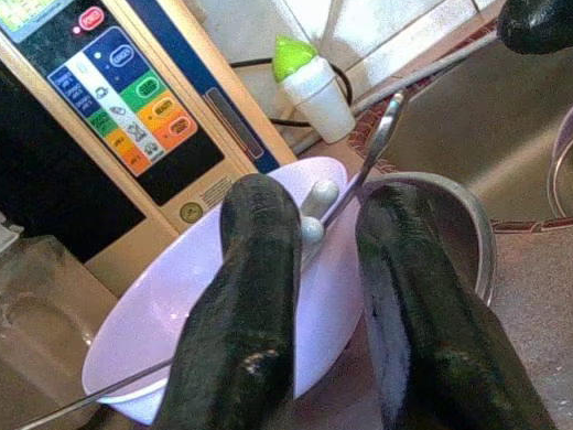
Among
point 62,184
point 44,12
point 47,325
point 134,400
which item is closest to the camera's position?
point 134,400

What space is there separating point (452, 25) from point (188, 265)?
45.0 cm

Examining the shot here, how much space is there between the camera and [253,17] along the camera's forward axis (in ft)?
1.62

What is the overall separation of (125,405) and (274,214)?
4.54 inches

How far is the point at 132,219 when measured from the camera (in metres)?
0.38

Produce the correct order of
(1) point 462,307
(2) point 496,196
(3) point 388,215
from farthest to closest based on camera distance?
1. (2) point 496,196
2. (3) point 388,215
3. (1) point 462,307

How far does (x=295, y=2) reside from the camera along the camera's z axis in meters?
0.50

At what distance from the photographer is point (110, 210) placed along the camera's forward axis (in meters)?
0.38

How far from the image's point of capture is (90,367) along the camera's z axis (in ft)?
0.64

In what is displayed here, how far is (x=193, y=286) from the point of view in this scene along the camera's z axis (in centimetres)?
26.2

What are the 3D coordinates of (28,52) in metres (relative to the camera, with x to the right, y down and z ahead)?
(-0.193, -0.122, 0.329)

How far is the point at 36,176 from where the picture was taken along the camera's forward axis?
0.36 metres

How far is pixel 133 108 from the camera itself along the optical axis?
352 millimetres

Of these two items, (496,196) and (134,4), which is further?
(496,196)

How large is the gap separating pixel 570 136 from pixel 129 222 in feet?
1.20

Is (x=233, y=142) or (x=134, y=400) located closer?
(x=134, y=400)

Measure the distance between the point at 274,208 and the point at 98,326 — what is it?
10.49 inches

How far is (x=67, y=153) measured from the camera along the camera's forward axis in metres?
0.36

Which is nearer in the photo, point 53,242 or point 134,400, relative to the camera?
point 134,400

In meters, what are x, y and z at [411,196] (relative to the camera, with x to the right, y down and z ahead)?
(0.027, -0.004, 0.094)

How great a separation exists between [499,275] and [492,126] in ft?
1.09

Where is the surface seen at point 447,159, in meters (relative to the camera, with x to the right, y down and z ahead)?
(0.169, -0.058, 0.458)

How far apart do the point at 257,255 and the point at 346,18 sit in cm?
50.1
